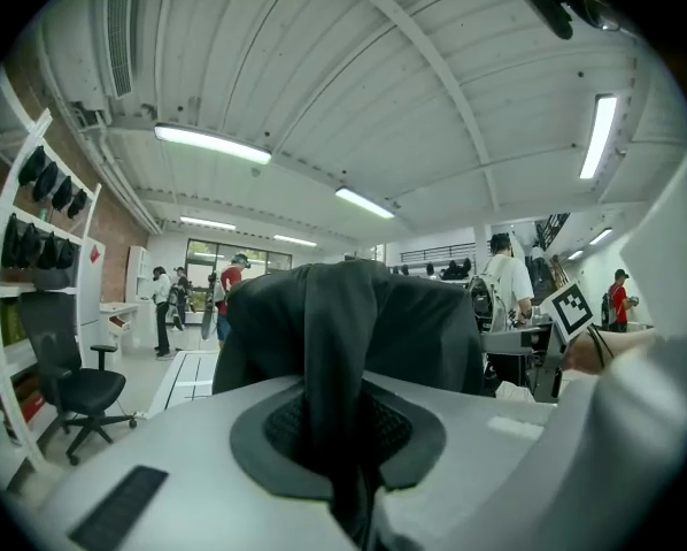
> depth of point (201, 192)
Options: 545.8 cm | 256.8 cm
256.8 cm
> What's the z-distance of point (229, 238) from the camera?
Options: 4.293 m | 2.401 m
4.293 m
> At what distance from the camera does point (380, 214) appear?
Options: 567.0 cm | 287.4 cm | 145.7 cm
287.4 cm
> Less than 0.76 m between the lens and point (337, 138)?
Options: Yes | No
No
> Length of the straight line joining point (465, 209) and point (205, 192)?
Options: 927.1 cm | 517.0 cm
517.0 cm
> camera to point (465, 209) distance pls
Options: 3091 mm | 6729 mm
3091 mm
